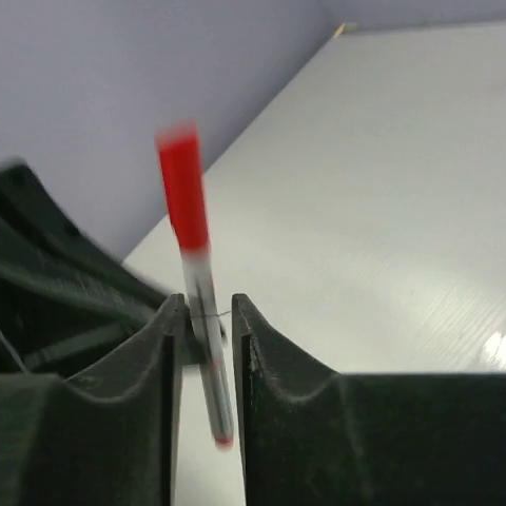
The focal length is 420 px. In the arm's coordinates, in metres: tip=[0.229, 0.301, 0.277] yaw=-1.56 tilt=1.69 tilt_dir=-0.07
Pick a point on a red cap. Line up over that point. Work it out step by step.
Red cap: pixel (194, 237)
Spot straight below the gripper: (208, 302)
Gap right in the picture ≈ 0.011 m, ignoring height (the point only appears left of the landing spot because of the viewpoint)
Gap up in the picture ≈ 0.006 m
Picture right, in the arm's axes = (cos(yaw), sin(yaw)) = (cos(-1.56), sin(-1.56)) = (0.011, -1.000)
Picture up, in the arm's axes = (-sin(yaw), cos(yaw)) = (1.000, 0.011)
Move = gap right · picture right + gap up · picture up = 0.011 · (0.011, -1.000) + 0.006 · (1.000, 0.011) = (0.006, -0.011) m
Goal = tip + move = (0.229, 0.301) + (0.006, -0.011) = (0.235, 0.290) m
Distance to move = √(0.006² + (-0.011)²) = 0.013 m
Lined up before moving (within 0.02 m)? 0.013 < 0.02, so yes
